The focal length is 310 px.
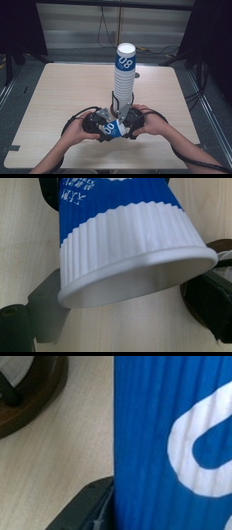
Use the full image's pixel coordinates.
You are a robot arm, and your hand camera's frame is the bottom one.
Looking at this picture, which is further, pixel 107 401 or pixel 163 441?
pixel 107 401

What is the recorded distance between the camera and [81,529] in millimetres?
68

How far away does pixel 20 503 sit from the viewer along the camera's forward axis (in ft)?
0.55

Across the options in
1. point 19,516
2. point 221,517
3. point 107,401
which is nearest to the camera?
point 221,517

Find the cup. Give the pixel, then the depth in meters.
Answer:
(222, 448), 0.058 meters

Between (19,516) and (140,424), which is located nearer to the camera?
(140,424)

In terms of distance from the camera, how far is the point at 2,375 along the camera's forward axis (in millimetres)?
160

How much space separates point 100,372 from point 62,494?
76mm

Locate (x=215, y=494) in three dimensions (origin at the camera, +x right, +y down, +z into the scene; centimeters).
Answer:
(1.9, 1.0, 5.8)

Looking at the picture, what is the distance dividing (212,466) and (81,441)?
0.12m

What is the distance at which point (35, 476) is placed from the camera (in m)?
0.17

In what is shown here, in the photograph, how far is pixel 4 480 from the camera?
173 mm

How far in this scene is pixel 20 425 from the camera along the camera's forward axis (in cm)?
18.2

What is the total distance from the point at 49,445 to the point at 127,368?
4.63 inches

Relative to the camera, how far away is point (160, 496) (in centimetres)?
6.4

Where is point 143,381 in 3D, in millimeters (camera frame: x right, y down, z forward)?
(6, -12, 64)

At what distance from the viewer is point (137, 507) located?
2.67 inches
